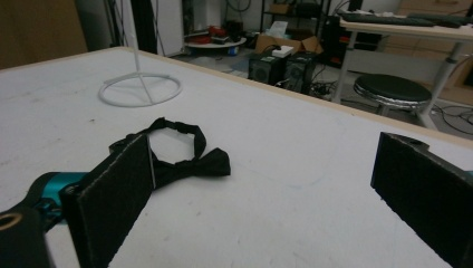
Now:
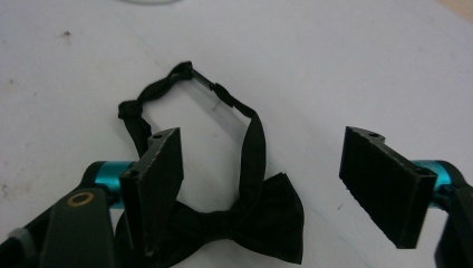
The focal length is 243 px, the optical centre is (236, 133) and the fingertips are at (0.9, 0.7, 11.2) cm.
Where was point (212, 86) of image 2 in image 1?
[175, 125]
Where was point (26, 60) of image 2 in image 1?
[68, 131]
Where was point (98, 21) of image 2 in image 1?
[110, 114]
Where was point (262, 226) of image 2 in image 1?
[208, 162]
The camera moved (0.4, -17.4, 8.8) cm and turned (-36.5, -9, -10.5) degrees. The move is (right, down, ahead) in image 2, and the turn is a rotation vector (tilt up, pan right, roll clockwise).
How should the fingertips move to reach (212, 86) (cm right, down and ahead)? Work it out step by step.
Match in image 1: (175, 125)
Lens distortion: small
Without the rotation = (175, 125) rotated by (36.5, 9, 10.5) degrees = (224, -67)
Parallax in y = -67 - 86 = -153 px
Pixels from centre = -67 - 133 = -200 px
Depth = (focal length * move down - pixels from centre * move ahead) / parallax = (243 * (-17.4) - (-200) * 8.8) / (-153) = (-4228.2 - (-1760)) / (-153) = -2468.2 / (-153) = 16.1 cm
Right of the camera = (x - centre x) * depth / focal length = (212 - 236) * 16.1 / 243 = -1.6 cm
Down from the camera = (y - centre y) * depth / focal length = (86 - 133) * 16.1 / 243 = -3.1 cm
Offset = (right, down, depth) - fingertips = (-1.6, -3.1, 16.1) - (0.9, 0.7, 11.2) = (-2.5, -3.8, 4.9) cm
Between the fingers? no
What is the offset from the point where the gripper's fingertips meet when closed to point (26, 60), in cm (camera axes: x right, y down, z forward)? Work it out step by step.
Match in image 1: (68, 131)
Lens distortion: small
Without the rotation = (68, 131) rotated by (36.5, 9, 10.5) degrees = (102, -76)
Parallax in y = -76 - 60 = -136 px
Pixels from centre = -76 - 133 = -209 px
Depth = (focal length * move down - pixels from centre * move ahead) / parallax = (243 * (-17.4) - (-209) * 8.8) / (-136) = (-4228.2 - (-1839.2)) / (-136) = -2389 / (-136) = 17.6 cm
Right of the camera: about -15.4 cm
Down from the camera: about -5.3 cm
Offset = (right, down, depth) - fingertips = (-15.4, -5.3, 17.6) - (0.9, 0.7, 11.2) = (-16.3, -6.0, 6.4) cm
Between the fingers? no
